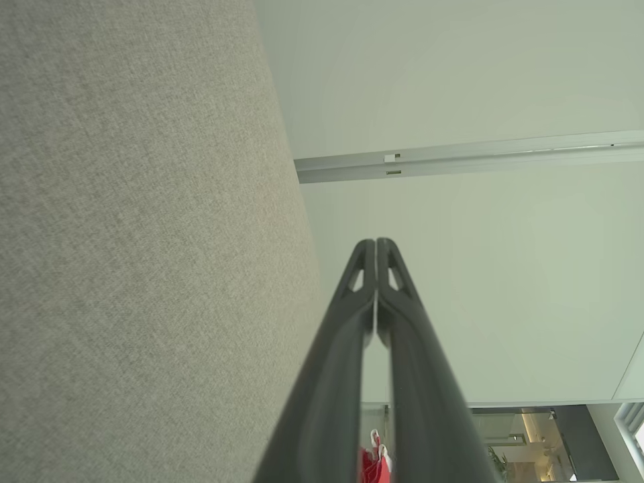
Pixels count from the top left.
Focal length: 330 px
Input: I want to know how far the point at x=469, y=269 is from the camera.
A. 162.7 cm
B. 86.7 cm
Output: B
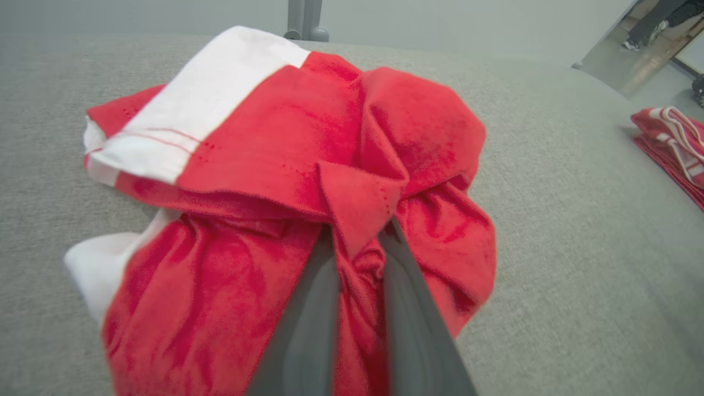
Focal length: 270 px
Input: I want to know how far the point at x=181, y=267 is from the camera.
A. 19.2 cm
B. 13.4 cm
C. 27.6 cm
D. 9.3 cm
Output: D
